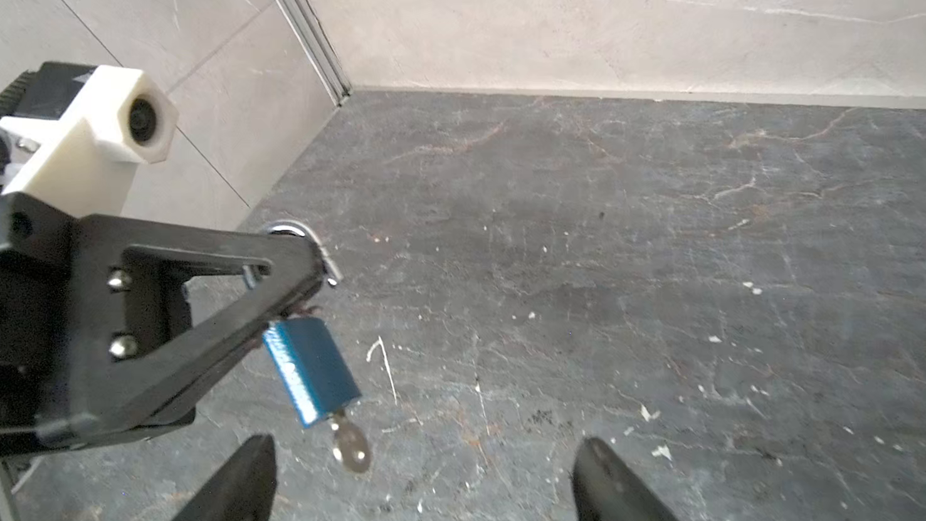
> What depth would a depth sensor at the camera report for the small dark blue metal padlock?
5.7 inches.
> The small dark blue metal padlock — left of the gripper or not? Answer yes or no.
Yes.
